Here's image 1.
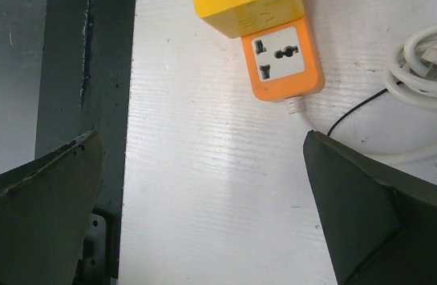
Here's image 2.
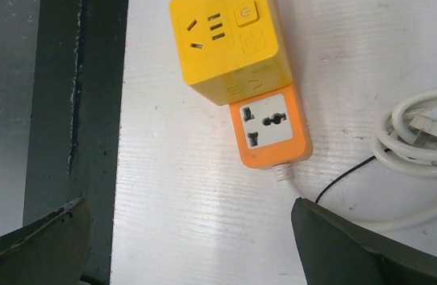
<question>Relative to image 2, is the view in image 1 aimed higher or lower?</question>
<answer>lower</answer>
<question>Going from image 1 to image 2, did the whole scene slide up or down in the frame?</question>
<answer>down</answer>
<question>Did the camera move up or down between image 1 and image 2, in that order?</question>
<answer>up</answer>
